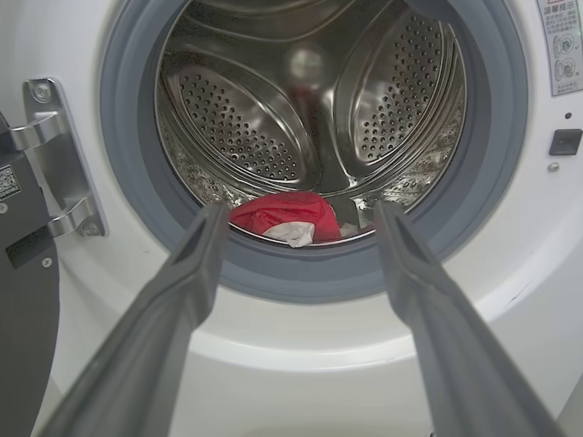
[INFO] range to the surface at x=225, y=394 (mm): 456
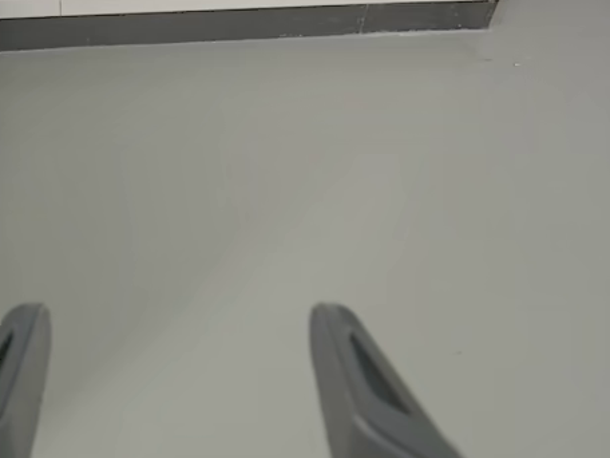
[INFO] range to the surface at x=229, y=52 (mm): 905
